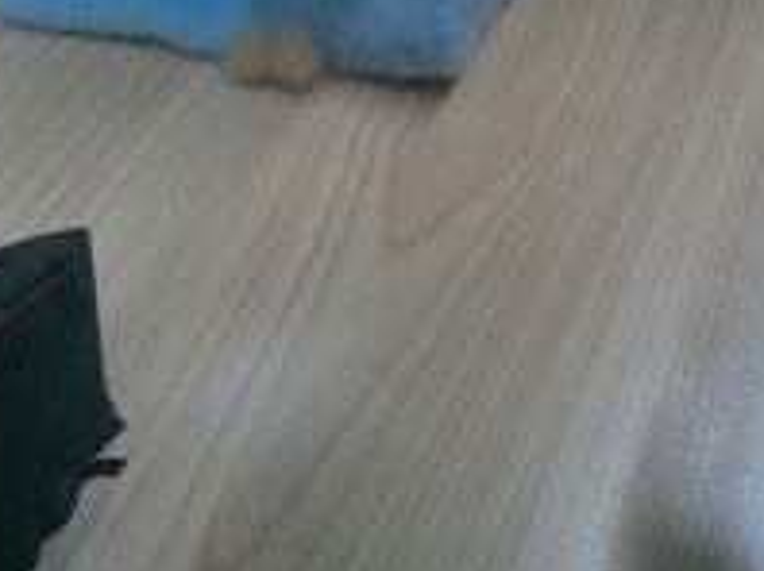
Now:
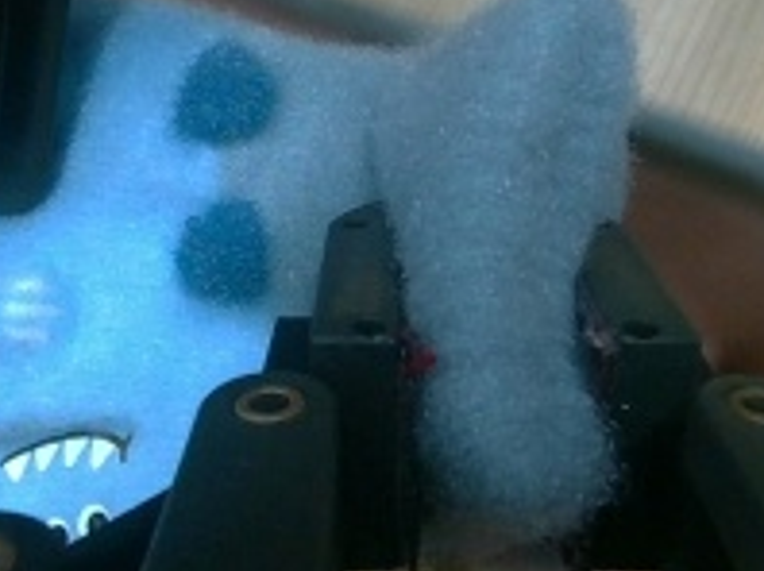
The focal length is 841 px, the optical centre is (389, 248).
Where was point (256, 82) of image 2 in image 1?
moved
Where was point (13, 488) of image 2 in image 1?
out of view
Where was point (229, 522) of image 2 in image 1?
on the gripper
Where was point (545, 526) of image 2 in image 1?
moved
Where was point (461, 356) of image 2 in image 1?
moved
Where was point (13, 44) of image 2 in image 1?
moved
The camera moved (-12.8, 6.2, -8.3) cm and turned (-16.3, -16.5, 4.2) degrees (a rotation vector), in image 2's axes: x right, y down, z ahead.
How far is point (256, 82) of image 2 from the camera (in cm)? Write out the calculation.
In image 1: it moved, so can't triangulate
Estimated depth ≈ 9.8 cm
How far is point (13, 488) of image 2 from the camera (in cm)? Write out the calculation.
In image 1: out of view, so can't triangulate
Estimated depth ≈ 10.3 cm
